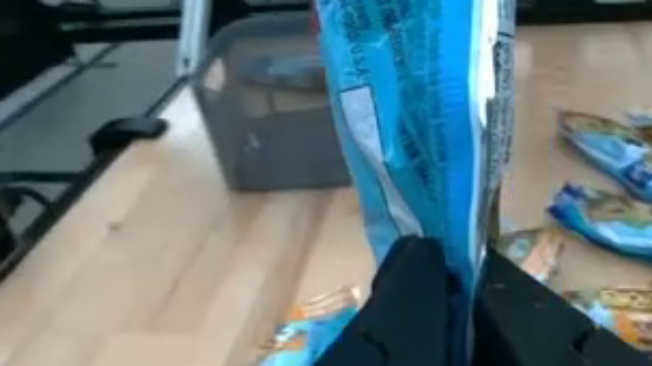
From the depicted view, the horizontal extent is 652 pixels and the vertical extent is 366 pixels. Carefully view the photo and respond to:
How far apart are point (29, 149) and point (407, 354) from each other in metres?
2.724

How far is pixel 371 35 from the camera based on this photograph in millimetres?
103

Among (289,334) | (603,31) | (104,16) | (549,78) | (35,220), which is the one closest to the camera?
(289,334)

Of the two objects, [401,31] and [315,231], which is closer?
[401,31]

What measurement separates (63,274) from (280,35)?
25.2 cm

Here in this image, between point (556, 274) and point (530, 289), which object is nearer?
point (530, 289)

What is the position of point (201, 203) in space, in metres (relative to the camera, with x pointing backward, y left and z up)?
(-0.480, 0.084, -0.013)

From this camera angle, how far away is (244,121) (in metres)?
0.452

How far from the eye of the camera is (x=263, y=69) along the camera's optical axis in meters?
0.578

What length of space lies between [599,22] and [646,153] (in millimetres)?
321

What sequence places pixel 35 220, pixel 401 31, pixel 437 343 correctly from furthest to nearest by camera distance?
1. pixel 35 220
2. pixel 401 31
3. pixel 437 343

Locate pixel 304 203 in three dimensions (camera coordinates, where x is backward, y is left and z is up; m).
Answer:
(-0.462, 0.013, -0.013)

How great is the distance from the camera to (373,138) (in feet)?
0.341

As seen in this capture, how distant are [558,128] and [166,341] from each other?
1.020ft

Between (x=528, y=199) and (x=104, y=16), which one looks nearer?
(x=528, y=199)

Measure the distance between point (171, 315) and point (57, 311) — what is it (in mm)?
68

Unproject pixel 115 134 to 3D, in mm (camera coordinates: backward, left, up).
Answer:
(-585, 173, 41)

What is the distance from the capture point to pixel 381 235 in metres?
0.106

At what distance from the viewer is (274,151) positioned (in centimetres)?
46.2

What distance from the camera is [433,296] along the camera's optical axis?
0.267 feet

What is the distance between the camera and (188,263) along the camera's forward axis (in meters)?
0.420

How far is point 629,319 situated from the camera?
0.306 meters

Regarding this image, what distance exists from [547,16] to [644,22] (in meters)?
0.096
